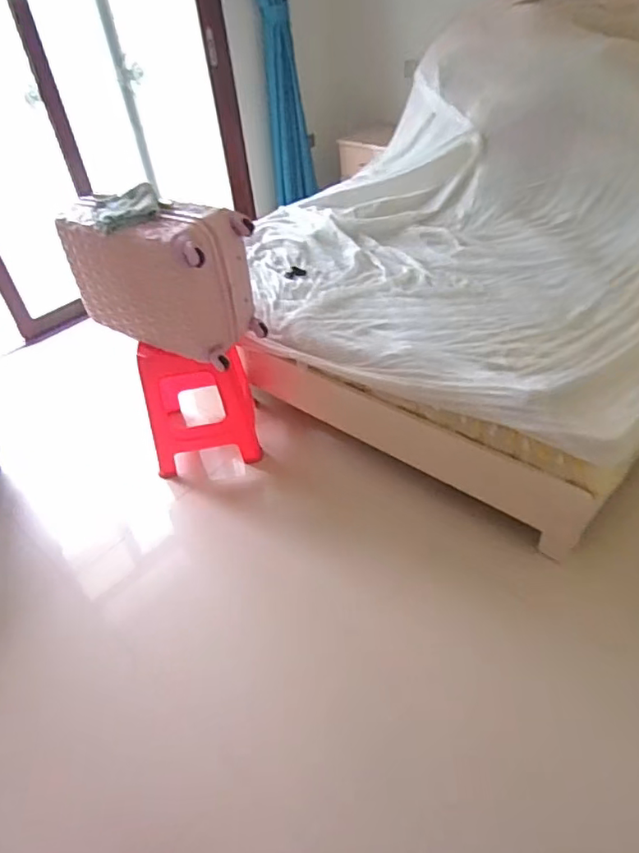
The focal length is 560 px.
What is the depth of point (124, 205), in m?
1.582
